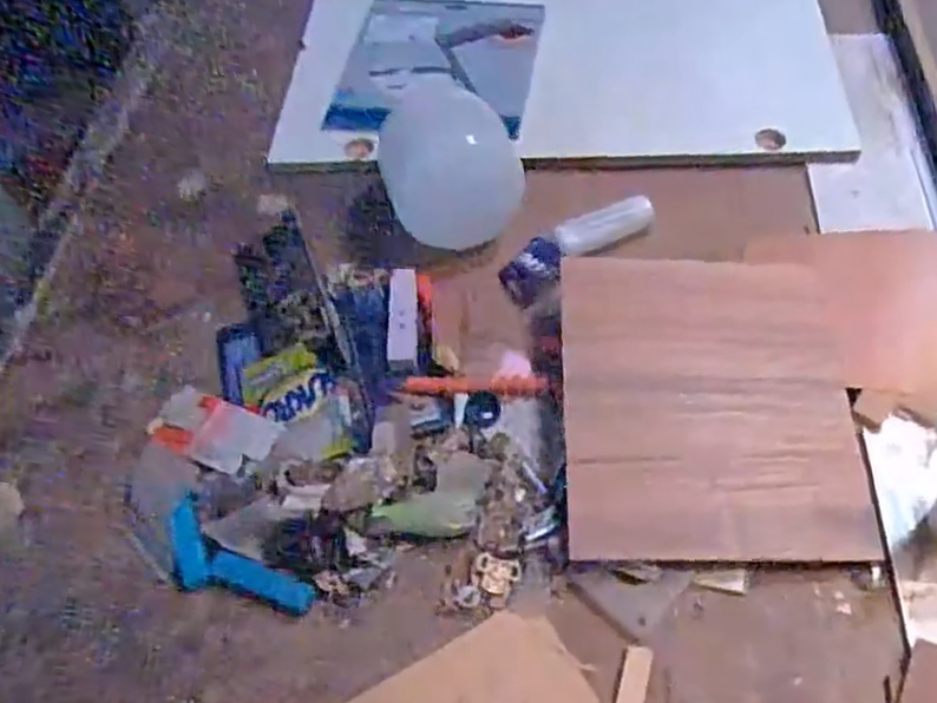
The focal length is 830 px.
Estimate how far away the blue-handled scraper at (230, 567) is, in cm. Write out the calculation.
Endpoints: (170, 514), (305, 614)
Actual size ≈ 13.3 cm
Size in pixels = √((305 - 170)² + (614 - 514)²) = 168 px
Depth = focal length · actual size / size in pixels = 830 · 13.3 / 168 = 65.7 cm
